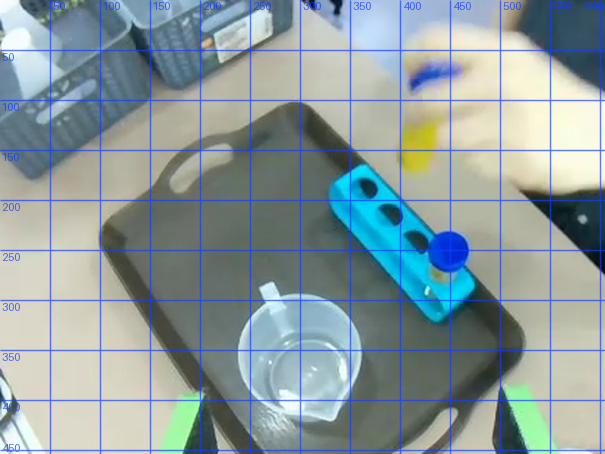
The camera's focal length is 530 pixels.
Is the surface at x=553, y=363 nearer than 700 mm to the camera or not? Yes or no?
Yes
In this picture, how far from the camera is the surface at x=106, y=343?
Approx. 535 mm
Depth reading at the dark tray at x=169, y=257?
Approx. 568 mm
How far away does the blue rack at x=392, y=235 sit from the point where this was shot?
Approx. 496 mm
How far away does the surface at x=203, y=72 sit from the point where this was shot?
Approx. 678 mm
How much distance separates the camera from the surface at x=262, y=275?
Approx. 551 mm
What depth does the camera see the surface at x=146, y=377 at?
Approx. 517 mm
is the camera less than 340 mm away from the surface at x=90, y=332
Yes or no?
No
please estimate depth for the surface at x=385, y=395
Approx. 487 mm
